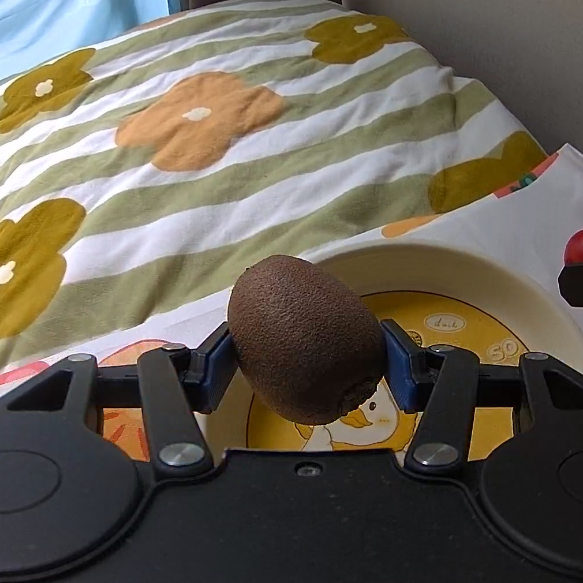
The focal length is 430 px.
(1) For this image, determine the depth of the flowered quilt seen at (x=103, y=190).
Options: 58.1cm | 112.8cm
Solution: 58.1cm
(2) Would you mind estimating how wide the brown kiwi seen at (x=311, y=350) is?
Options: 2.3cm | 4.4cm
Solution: 4.4cm
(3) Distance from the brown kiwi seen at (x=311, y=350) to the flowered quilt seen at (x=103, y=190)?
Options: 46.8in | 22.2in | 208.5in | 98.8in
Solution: 22.2in
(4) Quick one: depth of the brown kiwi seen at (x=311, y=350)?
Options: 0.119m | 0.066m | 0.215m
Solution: 0.119m
